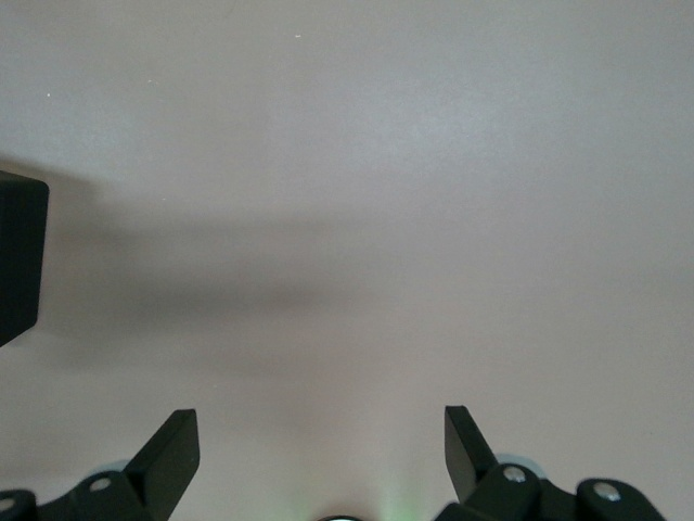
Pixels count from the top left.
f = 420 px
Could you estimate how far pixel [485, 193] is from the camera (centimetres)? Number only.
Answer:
57.2
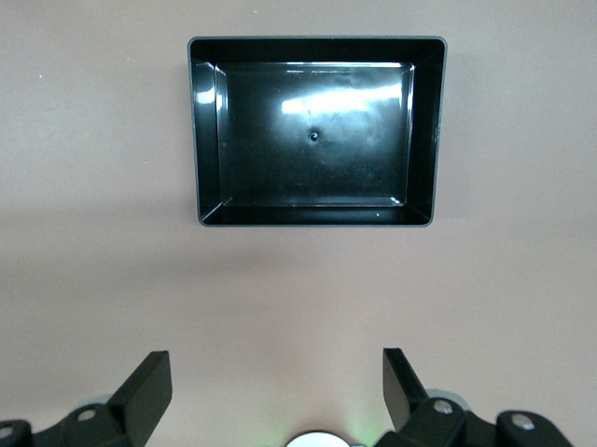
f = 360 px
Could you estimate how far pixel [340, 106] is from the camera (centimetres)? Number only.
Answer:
55.0
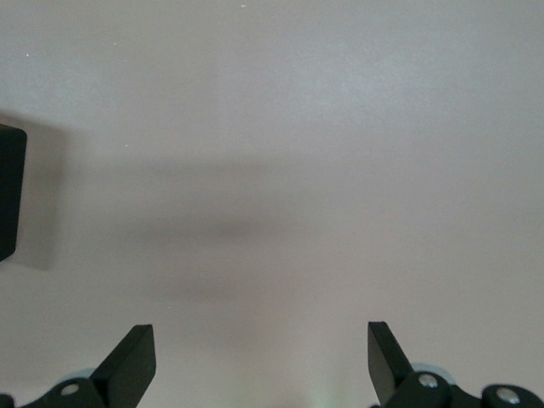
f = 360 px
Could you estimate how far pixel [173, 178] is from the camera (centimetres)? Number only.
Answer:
60.0
